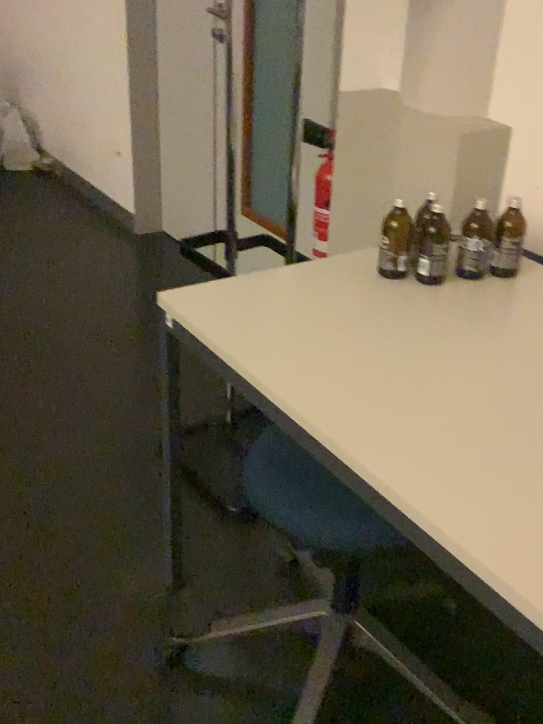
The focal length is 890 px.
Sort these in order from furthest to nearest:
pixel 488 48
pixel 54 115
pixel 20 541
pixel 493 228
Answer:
pixel 54 115, pixel 20 541, pixel 488 48, pixel 493 228

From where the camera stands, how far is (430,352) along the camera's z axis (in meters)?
1.51

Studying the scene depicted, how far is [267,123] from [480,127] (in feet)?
4.12

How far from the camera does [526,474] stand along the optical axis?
1.20 meters

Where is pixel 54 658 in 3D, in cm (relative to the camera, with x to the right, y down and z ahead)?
(-44, 60, 184)

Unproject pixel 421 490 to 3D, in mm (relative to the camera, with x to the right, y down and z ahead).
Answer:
(199, 171, 1168)

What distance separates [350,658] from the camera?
5.99ft

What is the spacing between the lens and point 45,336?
309 centimetres

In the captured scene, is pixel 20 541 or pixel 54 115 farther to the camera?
pixel 54 115

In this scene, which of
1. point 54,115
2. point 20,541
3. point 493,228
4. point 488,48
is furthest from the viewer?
point 54,115

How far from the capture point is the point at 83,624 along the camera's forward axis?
1.92m

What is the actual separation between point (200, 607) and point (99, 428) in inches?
31.1

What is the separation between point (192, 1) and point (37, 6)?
127 cm

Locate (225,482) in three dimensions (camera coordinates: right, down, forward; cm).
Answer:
(-12, 32, 235)

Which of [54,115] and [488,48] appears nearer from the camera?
[488,48]

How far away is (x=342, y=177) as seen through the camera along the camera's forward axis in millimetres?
2359

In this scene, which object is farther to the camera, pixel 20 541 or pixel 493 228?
pixel 20 541

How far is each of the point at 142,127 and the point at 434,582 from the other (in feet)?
8.22

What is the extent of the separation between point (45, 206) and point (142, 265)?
2.84ft

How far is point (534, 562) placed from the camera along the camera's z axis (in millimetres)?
1051

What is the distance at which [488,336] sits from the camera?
159 centimetres

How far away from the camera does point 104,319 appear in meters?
3.22

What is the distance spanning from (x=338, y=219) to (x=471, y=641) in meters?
1.14
